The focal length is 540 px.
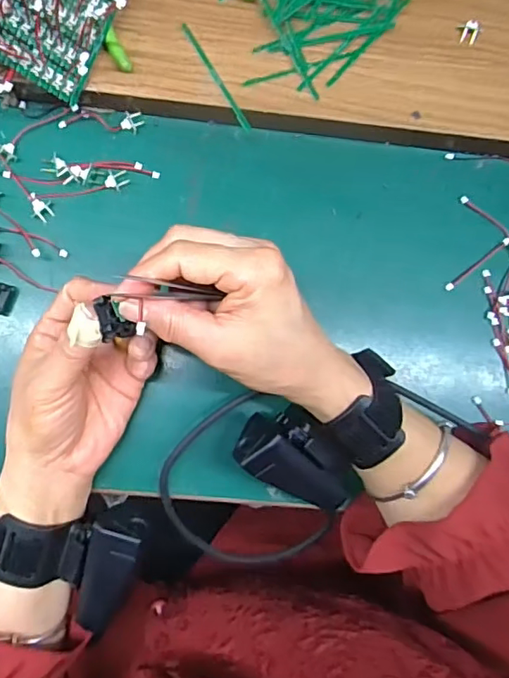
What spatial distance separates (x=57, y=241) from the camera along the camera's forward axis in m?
0.352

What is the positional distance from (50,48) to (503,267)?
0.335 m

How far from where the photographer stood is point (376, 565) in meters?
0.338

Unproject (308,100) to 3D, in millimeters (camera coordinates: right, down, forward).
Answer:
(36, -161, 354)

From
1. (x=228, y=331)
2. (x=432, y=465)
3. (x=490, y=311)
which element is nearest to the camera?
(x=228, y=331)

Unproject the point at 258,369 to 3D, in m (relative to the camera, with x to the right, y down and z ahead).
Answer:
(0.001, 0.014, 0.274)

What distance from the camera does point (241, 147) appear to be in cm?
37.1

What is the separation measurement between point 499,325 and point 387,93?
178mm

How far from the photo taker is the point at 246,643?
1.052ft

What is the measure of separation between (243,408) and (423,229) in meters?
0.179

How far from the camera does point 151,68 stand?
0.342 m

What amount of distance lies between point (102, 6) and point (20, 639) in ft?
1.248

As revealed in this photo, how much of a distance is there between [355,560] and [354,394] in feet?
0.393

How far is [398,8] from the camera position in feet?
1.183

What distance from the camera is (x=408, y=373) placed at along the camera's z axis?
381 millimetres

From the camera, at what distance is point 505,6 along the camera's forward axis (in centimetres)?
37.4

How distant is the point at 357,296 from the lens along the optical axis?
38.1 cm

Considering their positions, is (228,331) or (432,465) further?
(432,465)

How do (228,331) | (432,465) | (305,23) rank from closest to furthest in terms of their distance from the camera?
(228,331) → (432,465) → (305,23)

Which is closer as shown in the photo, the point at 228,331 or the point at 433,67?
the point at 228,331

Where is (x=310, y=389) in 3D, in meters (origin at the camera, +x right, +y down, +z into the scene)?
(0.028, 0.025, 0.284)

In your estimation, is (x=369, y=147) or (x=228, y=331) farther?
(x=369, y=147)

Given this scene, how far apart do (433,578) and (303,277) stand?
197 millimetres
